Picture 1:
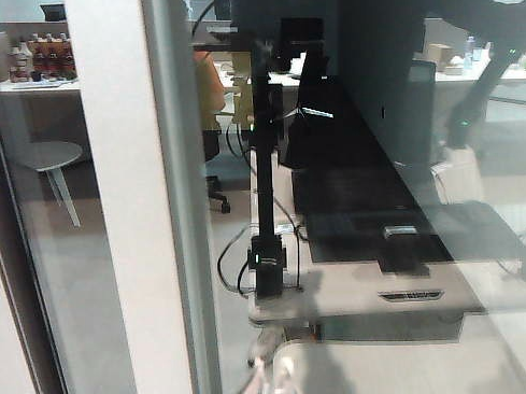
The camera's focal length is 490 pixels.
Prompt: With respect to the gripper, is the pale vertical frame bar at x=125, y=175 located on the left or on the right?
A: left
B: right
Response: A

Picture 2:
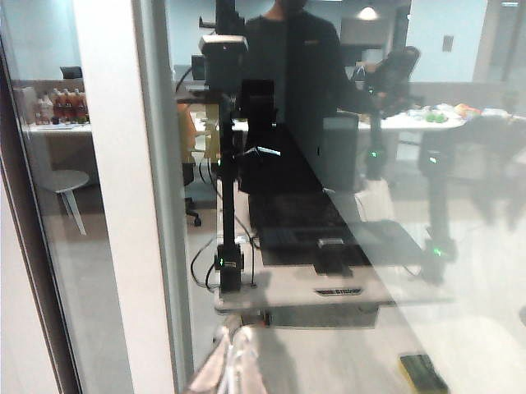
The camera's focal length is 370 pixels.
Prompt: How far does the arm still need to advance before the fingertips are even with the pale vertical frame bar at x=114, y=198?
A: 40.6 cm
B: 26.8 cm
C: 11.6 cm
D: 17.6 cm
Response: D

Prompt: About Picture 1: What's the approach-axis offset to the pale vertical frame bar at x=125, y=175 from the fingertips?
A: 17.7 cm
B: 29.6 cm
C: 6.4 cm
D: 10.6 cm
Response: A

